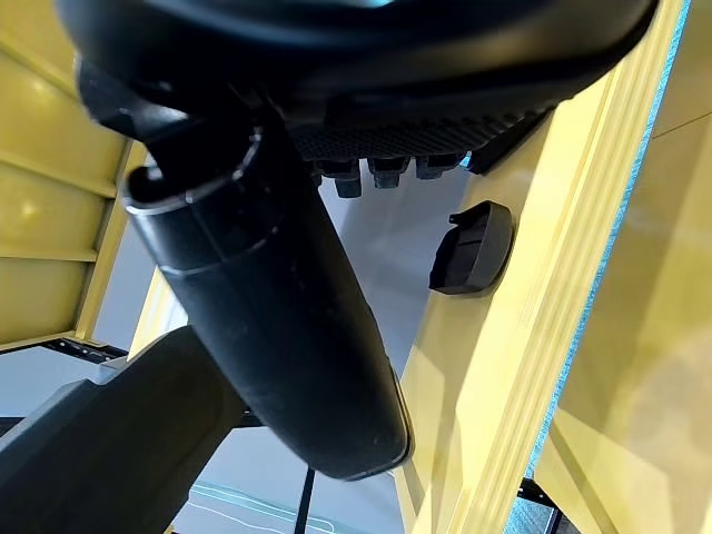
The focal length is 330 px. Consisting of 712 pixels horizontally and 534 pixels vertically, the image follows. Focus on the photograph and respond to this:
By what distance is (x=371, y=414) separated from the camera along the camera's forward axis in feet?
0.293

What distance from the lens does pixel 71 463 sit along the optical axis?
135 mm

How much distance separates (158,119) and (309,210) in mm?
27

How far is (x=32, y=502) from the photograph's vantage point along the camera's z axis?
12.2cm

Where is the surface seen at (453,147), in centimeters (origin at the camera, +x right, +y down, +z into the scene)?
(2.1, -2.8, 7.2)

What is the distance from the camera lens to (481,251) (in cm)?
46.0

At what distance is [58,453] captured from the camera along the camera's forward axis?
132mm

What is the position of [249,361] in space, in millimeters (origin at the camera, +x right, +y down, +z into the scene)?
(-22, 17, 71)

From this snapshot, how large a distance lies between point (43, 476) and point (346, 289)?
0.488 ft

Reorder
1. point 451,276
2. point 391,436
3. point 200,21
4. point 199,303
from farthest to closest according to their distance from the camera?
1. point 451,276
2. point 391,436
3. point 199,303
4. point 200,21

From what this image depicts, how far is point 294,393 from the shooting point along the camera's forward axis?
0.254 feet

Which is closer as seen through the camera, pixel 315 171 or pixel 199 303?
pixel 199 303

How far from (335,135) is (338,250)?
0.076ft

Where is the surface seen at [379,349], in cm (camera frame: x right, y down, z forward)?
(0.7, 1.9, 8.8)

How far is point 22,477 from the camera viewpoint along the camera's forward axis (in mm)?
122

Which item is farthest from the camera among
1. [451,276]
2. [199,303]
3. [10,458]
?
[451,276]

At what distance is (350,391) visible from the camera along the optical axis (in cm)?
8.2

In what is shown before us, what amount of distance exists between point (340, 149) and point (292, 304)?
0.036 m

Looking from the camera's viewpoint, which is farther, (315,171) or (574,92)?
(315,171)

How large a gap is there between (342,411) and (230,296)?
0.138ft

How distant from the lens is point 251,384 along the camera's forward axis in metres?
0.075

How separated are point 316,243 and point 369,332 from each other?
2.9 cm
